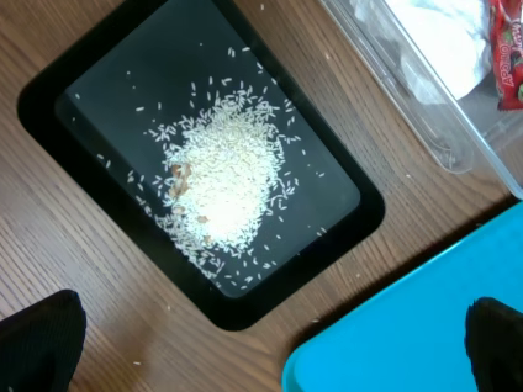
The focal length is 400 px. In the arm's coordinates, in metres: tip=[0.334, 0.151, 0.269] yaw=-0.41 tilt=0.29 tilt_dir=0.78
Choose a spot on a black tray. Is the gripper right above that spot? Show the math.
Black tray: at (154, 52)
Where the gripper would land: (245, 151)
Error right in the picture ~ -0.076 m
Error up in the picture ~ 0.086 m
Picture right, in the arm's axes = (cos(yaw), sin(yaw)) = (cos(-0.41), sin(-0.41)) = (0.917, -0.399)
Picture up, in the arm's axes = (-sin(yaw), cos(yaw)) = (0.399, 0.917)
Move = error right * picture right + error up * picture up = -0.076 * (0.917, -0.399) + 0.086 * (0.399, 0.917) = (-0.035, 0.109) m
New position = tip + move = (0.334, 0.151) + (-0.035, 0.109) = (0.299, 0.260) m
Length of the move = sqrt((-0.035)**2 + 0.109**2) = 0.114 m
Lined up (within 0.02 m)? 0.114 >= 0.02, so no
